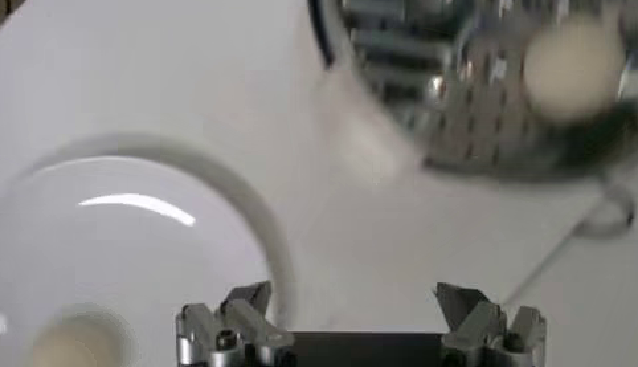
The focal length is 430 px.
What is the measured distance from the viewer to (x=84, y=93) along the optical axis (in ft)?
1.440

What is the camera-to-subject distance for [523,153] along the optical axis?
13.63 inches

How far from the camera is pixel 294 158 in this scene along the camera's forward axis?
47.4cm

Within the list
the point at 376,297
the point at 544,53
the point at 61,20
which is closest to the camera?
the point at 544,53

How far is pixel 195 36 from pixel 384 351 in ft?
1.285

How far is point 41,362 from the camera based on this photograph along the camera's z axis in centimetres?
42.2

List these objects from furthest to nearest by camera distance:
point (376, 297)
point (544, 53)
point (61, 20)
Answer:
point (376, 297)
point (61, 20)
point (544, 53)

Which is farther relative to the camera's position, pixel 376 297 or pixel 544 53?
pixel 376 297

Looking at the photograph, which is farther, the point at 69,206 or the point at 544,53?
the point at 69,206

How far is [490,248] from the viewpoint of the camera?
0.515 metres

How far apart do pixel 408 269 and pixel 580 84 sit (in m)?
0.275

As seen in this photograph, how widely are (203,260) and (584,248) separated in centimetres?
46.1

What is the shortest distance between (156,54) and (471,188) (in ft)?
1.232

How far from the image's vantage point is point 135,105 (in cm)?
44.7

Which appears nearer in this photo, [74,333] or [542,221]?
[74,333]

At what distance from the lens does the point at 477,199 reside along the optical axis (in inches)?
19.96

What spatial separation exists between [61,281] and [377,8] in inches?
15.95

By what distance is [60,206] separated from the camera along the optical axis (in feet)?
1.435

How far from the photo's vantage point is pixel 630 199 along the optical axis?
529 mm

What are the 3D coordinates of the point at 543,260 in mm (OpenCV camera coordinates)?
(279, 95, 525)

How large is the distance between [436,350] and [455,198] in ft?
1.215

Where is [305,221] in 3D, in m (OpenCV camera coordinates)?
(-0.015, 0.043, 0.482)

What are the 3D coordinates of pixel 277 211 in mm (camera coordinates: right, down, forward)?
(-45, 30, 477)
